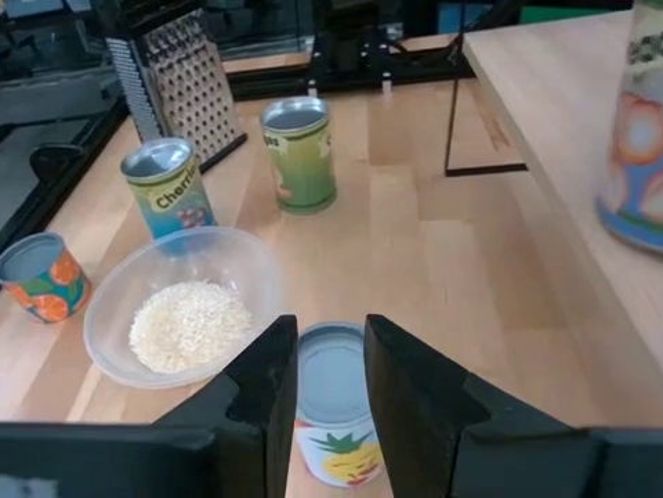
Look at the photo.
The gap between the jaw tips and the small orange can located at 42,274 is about 35.7 cm.
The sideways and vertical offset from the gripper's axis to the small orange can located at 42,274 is 22.5 cm to the left and 9.4 cm down.
